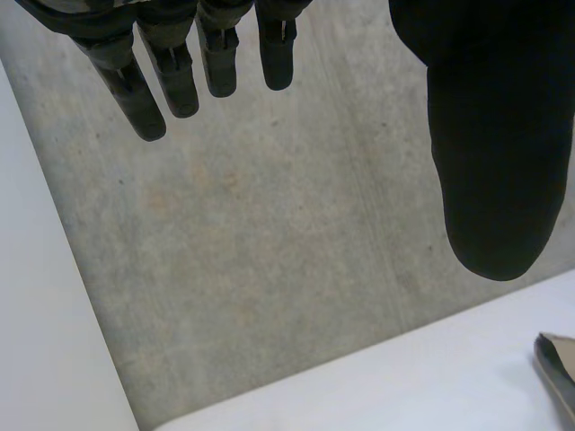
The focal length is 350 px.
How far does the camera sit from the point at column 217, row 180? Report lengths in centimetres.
approximately 67.3 cm
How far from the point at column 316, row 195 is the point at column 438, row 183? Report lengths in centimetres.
approximately 25.8 cm
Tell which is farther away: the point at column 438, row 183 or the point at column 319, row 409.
the point at column 438, row 183
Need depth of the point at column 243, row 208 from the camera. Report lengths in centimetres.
approximately 68.1 cm
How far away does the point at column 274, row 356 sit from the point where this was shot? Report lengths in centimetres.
approximately 70.4 cm
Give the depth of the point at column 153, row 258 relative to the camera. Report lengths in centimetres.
approximately 66.5 cm
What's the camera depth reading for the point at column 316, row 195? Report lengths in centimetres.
approximately 69.8 cm
